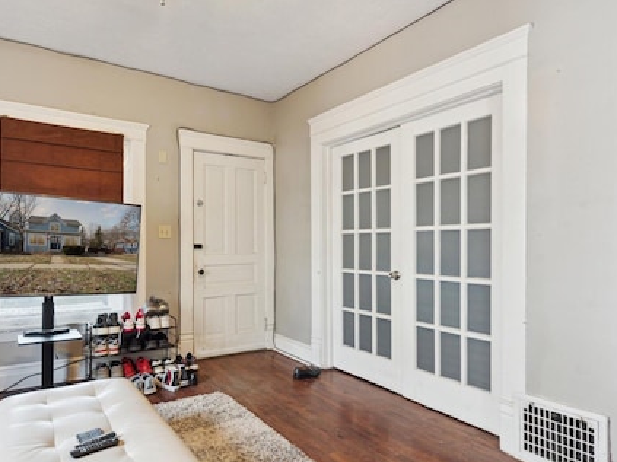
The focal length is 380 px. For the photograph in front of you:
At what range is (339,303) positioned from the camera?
3.62 metres

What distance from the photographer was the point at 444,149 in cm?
282

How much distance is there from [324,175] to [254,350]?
1.98m

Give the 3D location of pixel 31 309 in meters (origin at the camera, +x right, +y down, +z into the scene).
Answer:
(-2.24, 0.63, 2.76)

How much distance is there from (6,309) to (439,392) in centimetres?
329

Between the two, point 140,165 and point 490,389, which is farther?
point 140,165

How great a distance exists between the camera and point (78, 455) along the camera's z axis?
1.22 metres

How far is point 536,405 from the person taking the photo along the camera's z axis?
7.25ft

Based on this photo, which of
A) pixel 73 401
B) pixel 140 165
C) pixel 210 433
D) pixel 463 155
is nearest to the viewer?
pixel 73 401

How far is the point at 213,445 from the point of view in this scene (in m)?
2.05

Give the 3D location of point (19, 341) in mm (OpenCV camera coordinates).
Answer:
(-1905, 731, 2241)

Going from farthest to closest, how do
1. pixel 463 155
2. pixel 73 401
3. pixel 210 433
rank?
pixel 463 155, pixel 210 433, pixel 73 401

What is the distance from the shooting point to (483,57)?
8.18 ft

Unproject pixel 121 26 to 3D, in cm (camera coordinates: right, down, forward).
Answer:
(-139, -151, 267)

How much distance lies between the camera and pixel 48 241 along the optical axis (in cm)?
232

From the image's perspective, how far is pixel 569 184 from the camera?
217 centimetres

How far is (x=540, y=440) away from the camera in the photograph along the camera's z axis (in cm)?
217

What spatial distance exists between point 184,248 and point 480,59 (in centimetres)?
274

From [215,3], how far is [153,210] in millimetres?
1796

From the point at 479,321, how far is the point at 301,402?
52.2 inches

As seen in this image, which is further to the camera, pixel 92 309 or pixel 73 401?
pixel 92 309

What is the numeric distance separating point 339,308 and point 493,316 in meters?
1.39

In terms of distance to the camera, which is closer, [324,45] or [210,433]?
[210,433]
